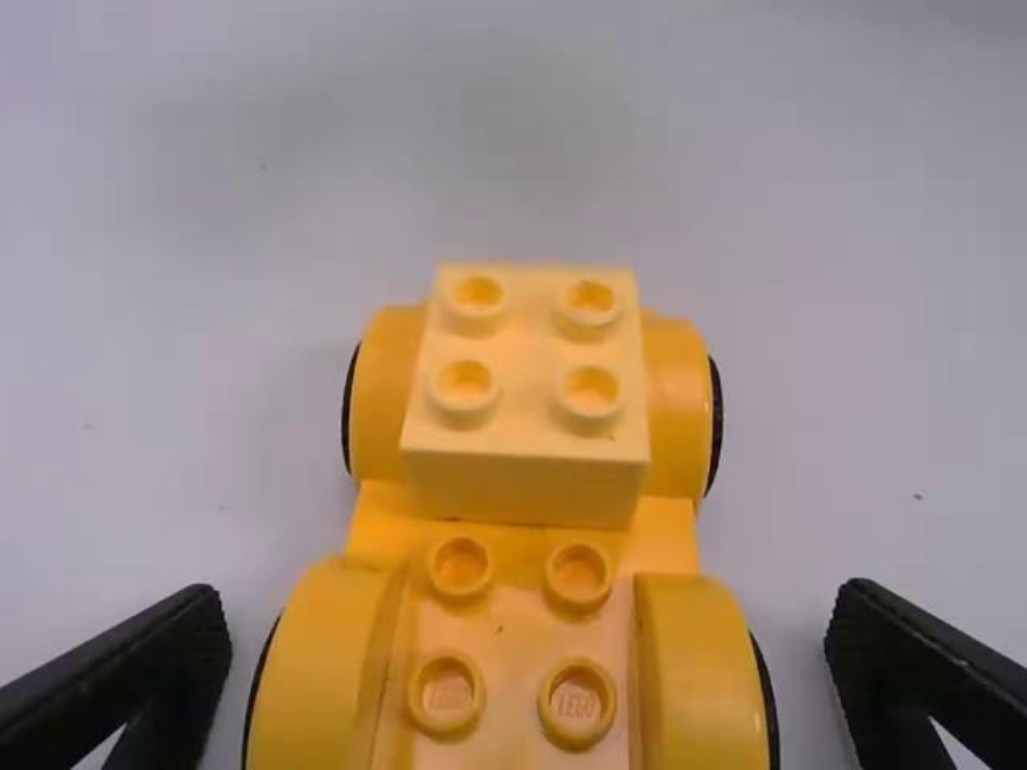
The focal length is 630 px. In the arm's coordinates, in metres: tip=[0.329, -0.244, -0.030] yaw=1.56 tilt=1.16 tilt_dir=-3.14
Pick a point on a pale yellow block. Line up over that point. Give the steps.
Pale yellow block: pixel (523, 483)
Where the gripper would land: (530, 618)
Gap right in the picture ≈ 0.000 m
Gap up in the picture ≈ 0.010 m
Picture right, in the arm's axes = (cos(yaw), sin(yaw)) = (cos(1.56), sin(1.56)) = (0.011, 1.000)
Picture up, in the arm's axes = (-sin(yaw), cos(yaw)) = (-1.000, 0.011)
Move = gap right × picture right + gap up × picture up = 0.000 × (0.011, 1.000) + 0.010 × (-1.000, 0.011) = (-0.010, 0.000) m
Target = tip + move = (0.329, -0.244) + (-0.010, 0.000) = (0.319, -0.244) m
Length of the move = √((-0.010)² + 0.000²) = 0.010 m
Lined up before the move (within 0.02 m)? 0.010 < 0.02, so yes
